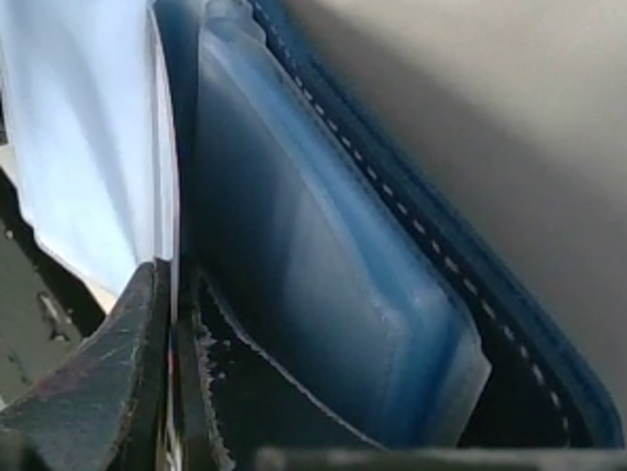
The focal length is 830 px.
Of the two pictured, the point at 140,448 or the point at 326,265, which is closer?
the point at 140,448

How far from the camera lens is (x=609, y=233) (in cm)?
9.5

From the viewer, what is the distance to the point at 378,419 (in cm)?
10.5

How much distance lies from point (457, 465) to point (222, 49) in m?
0.087

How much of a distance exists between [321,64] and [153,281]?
43 millimetres

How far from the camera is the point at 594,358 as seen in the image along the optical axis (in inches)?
4.09

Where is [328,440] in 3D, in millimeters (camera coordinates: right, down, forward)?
(1, 19, 78)

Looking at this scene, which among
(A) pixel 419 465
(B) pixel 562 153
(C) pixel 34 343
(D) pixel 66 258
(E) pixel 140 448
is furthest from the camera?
(C) pixel 34 343

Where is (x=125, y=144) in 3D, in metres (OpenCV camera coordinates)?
(-0.035, -0.017, 0.149)

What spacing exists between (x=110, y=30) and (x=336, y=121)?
0.162 feet

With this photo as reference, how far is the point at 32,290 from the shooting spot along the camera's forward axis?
0.874 ft

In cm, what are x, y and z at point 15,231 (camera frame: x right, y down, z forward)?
(-9.7, -0.1, 26.1)

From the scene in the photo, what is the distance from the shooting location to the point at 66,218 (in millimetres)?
185

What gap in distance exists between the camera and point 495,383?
0.106 meters

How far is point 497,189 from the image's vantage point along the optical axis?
104mm

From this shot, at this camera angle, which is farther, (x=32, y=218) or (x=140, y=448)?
(x=32, y=218)

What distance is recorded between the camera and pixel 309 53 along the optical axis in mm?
113

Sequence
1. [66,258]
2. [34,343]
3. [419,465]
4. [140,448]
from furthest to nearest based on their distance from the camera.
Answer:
1. [34,343]
2. [66,258]
3. [140,448]
4. [419,465]

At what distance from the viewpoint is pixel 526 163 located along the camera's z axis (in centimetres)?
9.9

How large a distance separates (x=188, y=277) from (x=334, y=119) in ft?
0.124

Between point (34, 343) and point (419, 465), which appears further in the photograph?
point (34, 343)

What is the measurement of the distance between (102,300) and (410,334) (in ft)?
0.480
